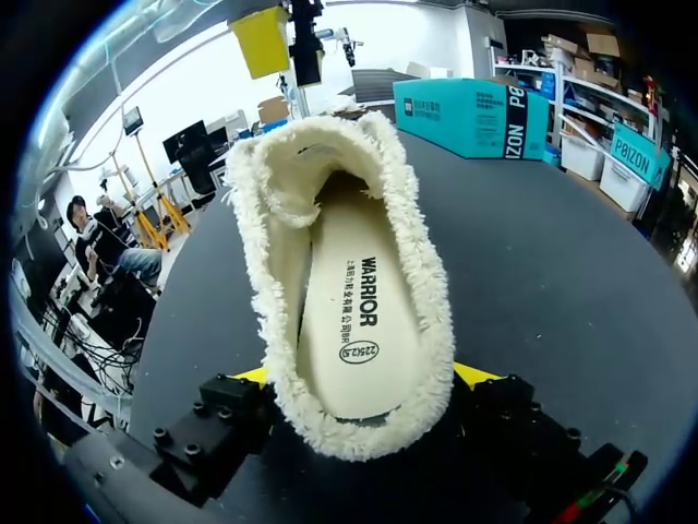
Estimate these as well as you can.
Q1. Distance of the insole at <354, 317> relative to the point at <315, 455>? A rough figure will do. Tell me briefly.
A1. I get 7 cm.

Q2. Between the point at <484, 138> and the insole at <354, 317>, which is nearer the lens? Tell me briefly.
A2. Looks like the insole at <354, 317>.

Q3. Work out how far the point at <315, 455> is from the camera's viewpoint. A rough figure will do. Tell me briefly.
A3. It's 8 cm away.

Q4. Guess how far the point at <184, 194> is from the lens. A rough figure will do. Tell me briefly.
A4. The point at <184, 194> sits about 222 cm away.

